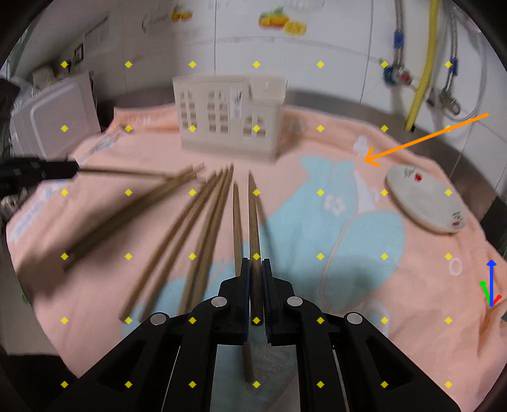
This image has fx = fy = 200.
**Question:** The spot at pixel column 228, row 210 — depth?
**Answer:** 238 millimeters

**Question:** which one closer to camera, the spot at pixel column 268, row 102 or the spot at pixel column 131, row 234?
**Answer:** the spot at pixel column 131, row 234

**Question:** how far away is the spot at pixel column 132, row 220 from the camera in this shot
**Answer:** 219 millimeters

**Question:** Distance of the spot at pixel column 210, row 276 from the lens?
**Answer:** 175 millimeters

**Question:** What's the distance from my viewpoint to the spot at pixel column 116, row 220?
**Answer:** 216 millimeters

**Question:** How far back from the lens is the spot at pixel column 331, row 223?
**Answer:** 229 millimeters

